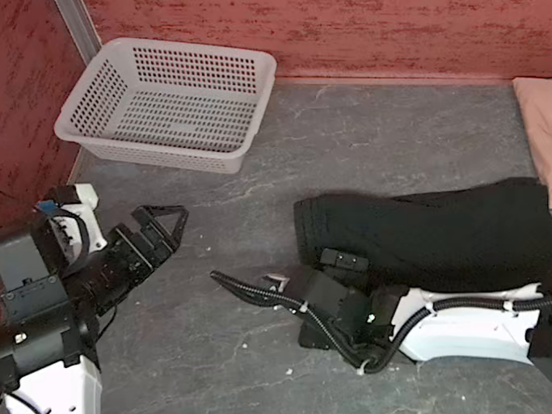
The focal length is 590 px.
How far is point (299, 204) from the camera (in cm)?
94.6
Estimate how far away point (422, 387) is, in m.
0.846
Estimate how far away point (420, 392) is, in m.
0.842
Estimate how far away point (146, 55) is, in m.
1.170
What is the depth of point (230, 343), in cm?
88.2
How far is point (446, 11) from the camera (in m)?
1.131
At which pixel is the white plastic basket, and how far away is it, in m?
(191, 105), 1.188 m
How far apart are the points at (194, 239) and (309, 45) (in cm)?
44.2
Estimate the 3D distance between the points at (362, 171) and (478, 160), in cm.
22.3
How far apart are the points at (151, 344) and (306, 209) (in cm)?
30.7
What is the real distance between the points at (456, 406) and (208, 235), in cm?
48.3
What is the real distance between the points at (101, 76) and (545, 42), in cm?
88.5
